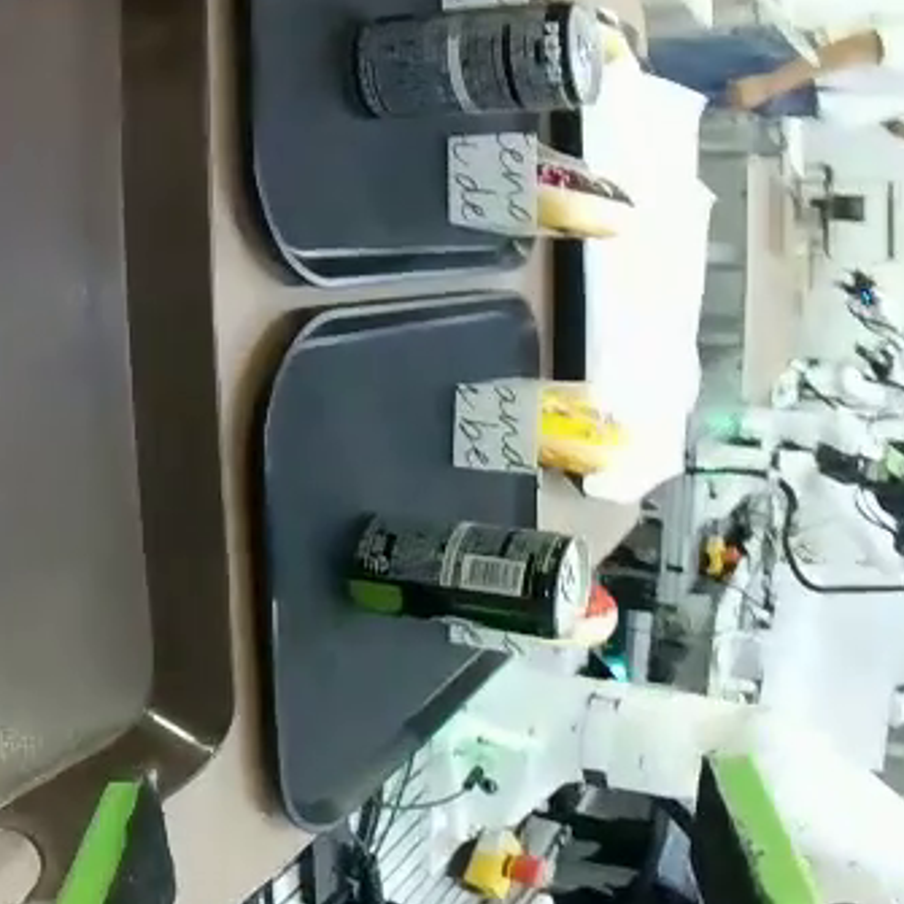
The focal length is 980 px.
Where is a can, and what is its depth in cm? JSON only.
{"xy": [516, 581], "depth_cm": 43.8}
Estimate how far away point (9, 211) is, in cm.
28.7
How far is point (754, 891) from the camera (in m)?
0.104
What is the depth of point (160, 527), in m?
0.358
